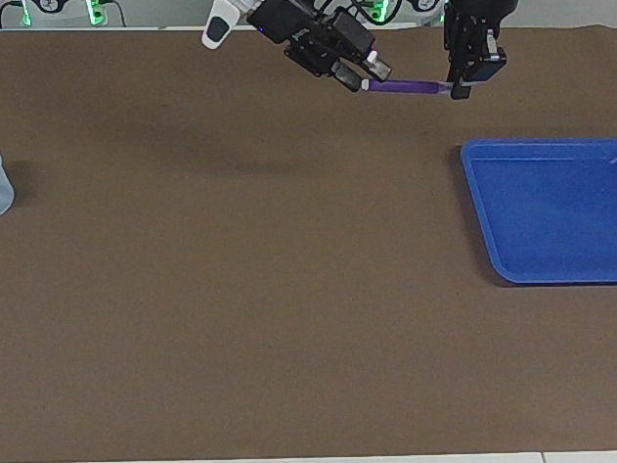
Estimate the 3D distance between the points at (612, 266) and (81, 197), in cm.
86.3
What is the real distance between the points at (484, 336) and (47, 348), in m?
0.636
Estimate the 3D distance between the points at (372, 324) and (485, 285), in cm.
19.1
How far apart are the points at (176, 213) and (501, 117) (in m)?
0.624
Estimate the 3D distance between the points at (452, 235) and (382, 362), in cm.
24.6
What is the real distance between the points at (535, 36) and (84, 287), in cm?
101.2
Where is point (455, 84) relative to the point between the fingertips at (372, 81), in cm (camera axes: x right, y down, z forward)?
10.1, 0.4, -0.7
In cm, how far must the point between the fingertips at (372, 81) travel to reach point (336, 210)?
31.7
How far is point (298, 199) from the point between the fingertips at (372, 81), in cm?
32.4
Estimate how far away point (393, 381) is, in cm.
84.4
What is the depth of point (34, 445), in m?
0.788
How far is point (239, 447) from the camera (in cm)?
78.9
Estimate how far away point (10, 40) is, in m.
1.214
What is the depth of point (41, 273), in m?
0.927
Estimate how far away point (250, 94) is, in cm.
114.3
